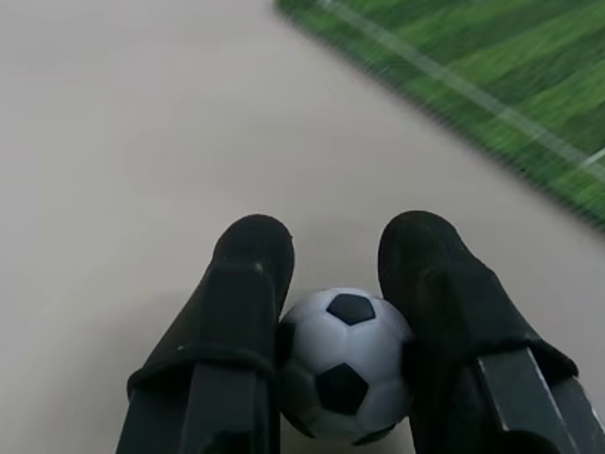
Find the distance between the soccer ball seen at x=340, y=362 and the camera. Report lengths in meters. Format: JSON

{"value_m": 0.076}

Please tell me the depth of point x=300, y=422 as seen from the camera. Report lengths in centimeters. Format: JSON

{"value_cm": 7.8}

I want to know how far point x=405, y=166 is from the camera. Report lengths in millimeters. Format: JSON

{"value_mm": 140}

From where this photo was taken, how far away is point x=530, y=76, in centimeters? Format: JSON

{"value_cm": 16.7}

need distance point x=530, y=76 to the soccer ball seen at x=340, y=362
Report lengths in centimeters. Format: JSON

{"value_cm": 12.5}

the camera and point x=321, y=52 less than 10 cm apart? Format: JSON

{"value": false}

